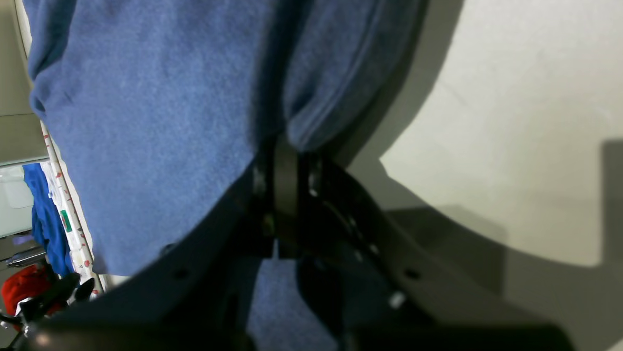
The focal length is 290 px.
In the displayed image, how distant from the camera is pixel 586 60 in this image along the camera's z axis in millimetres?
64

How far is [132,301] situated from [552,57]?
0.338ft

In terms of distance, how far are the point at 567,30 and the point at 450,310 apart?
0.221ft

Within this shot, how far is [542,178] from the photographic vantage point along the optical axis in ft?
0.244

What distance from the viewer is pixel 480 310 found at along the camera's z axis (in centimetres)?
5.1

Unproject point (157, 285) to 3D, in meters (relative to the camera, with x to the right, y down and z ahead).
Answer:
(-0.029, 0.021, 0.055)

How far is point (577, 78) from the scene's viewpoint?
65mm

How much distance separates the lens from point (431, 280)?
0.057 meters

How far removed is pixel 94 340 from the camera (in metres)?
0.039

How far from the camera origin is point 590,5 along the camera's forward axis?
6.1 cm

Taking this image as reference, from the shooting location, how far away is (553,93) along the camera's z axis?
0.069 m

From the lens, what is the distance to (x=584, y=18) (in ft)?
0.203

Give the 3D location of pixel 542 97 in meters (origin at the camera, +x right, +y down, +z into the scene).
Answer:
(0.057, -0.019, 0.070)

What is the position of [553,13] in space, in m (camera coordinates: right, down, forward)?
(0.056, -0.037, 0.065)
